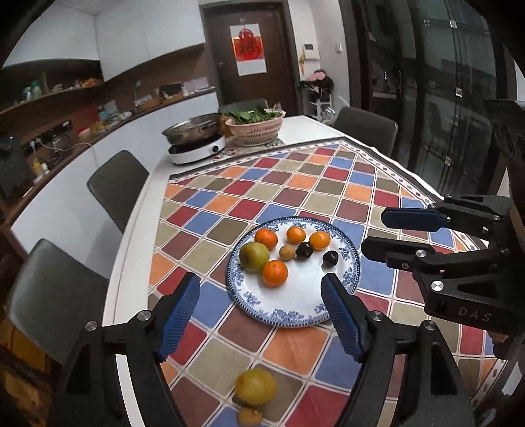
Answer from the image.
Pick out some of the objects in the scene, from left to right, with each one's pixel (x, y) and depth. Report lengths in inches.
gray chair: [117, 185], 26.9 in
white induction cooker: [193, 152], 27.1 in
metal pan: [198, 129], 25.5 in
gray chair: [248, 105], 47.2 in
green leafy vegetable: [260, 114], 31.7 in
pink plastic basket: [261, 133], 27.9 in
orange tangerine: [266, 236], 13.3 in
orange tangerine: [275, 273], 11.2 in
small brown fruit: [287, 252], 12.7 in
blue and white plate: [298, 302], 10.6 in
dark round fruit: [304, 250], 12.5 in
dark round fruit: [330, 258], 11.8 in
gray chair: [379, 132], 25.7 in

